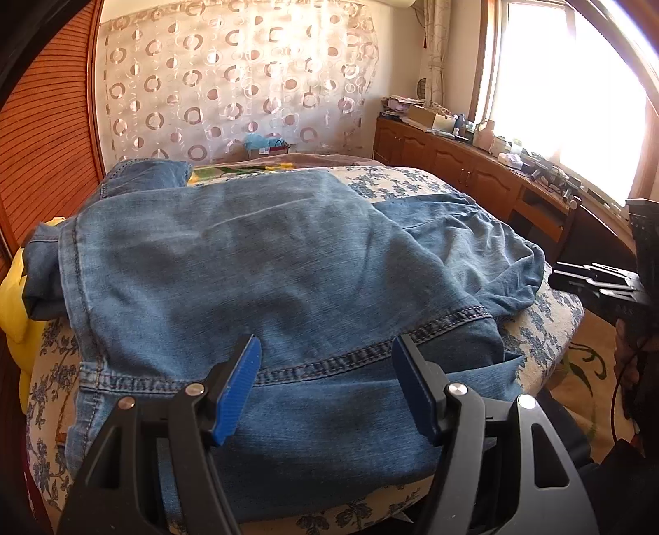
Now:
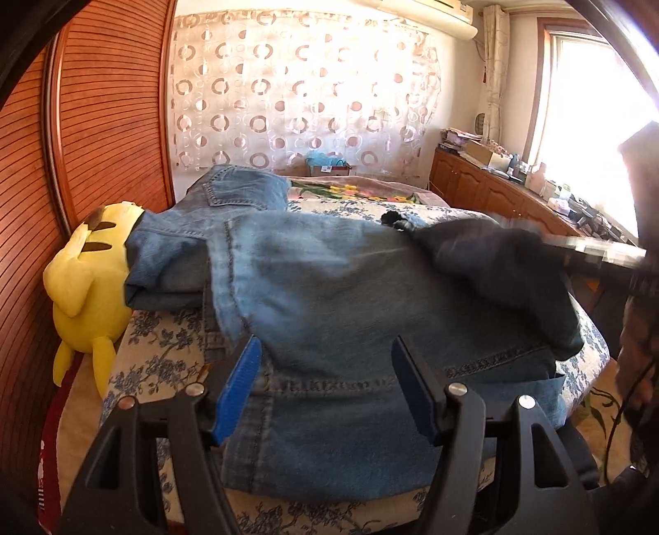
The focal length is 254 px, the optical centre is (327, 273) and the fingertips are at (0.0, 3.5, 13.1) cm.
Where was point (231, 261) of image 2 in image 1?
[76, 256]
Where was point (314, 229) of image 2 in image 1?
[167, 205]
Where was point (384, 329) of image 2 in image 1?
[231, 311]
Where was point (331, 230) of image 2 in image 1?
[186, 202]
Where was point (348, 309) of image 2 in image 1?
[196, 290]
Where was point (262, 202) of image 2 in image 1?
[142, 191]
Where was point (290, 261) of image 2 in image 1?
[135, 245]
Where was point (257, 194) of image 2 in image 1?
[142, 183]
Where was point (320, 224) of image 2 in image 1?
[174, 199]
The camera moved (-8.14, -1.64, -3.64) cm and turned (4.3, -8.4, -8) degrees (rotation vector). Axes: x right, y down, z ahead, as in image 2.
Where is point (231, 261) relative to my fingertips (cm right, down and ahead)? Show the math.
Same point in image 1: (76, 256)
Lens distortion: too large to triangulate
Depth by eye ≈ 16.8 cm
Right of the camera ≈ -6.7 cm
Down from the camera ≈ -0.9 cm
From the fingertips = (right, down, depth) - fingertips = (-6.7, -0.9, 16.8) - (0.0, 3.5, 13.1) = (-6.7, -4.4, 3.7) cm
Between the fingers? no
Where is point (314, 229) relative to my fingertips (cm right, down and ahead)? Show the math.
Same point in image 1: (167, 205)
Lens distortion: too large to triangulate
Depth by eye ≈ 22.3 cm
Right of the camera = (x - centre x) * depth / focal length = (314 - 327) * 22.3 / 254 = -1.1 cm
Down from the camera = (y - centre y) * depth / focal length = (229 - 273) * 22.3 / 254 = -3.9 cm
From the fingertips = (right, down, depth) - fingertips = (-1.1, -3.9, 22.3) - (0.0, 3.5, 13.1) = (-1.1, -7.4, 9.2) cm
Between the fingers? no
